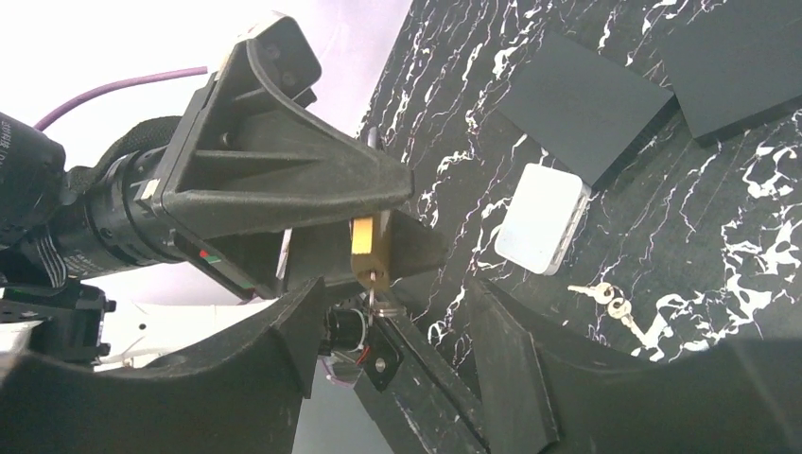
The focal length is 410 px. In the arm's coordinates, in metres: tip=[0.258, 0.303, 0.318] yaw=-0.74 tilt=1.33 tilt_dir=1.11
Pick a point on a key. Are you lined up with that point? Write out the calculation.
Key: at (372, 284)
Going straight down, the gripper lands at: (380, 279)
Gap right in the image ≈ -0.006 m
Gap up in the image ≈ 0.000 m
Image right, in the arm's axes = (cos(yaw), sin(yaw)) = (cos(-0.74), sin(-0.74)) = (0.738, -0.674)
Image up, in the arm's axes = (-sin(yaw), cos(yaw)) = (0.674, 0.738)
Move = gap right × image right + gap up × image up = -0.006 × (0.738, -0.674) + 0.000 × (0.674, 0.738) = (-0.004, 0.004) m
Goal = tip + move = (0.258, 0.303) + (-0.004, 0.004) = (0.254, 0.307) m
Distance to move = √((-0.004)² + 0.004²) = 0.006 m
Lined up (within 0.02 m)? 0.006 < 0.02, so yes
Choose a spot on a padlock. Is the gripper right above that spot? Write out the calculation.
Padlock: at (364, 248)
Going straight down, the gripper lands at: (380, 279)
Gap right in the image ≈ 0.010 m (measured parallel to the ground, though from here the point appears left of the landing spot)
Gap up in the image ≈ 0.007 m
Image right, in the arm's axes = (cos(yaw), sin(yaw)) = (cos(-0.74), sin(-0.74)) = (0.738, -0.674)
Image up, in the arm's axes = (-sin(yaw), cos(yaw)) = (0.674, 0.738)
Move = gap right × image right + gap up × image up = 0.010 × (0.738, -0.674) + 0.007 × (0.674, 0.738) = (0.012, -0.002) m
Goal = tip + move = (0.258, 0.303) + (0.012, -0.002) = (0.270, 0.301) m
Distance to move = √(0.012² + (-0.002)²) = 0.012 m
Lined up (within 0.02 m)? 0.012 < 0.02, so yes
